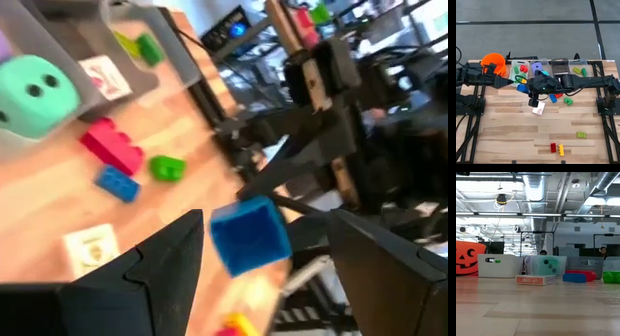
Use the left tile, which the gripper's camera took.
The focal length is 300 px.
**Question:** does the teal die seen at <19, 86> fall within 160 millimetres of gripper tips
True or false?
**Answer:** false

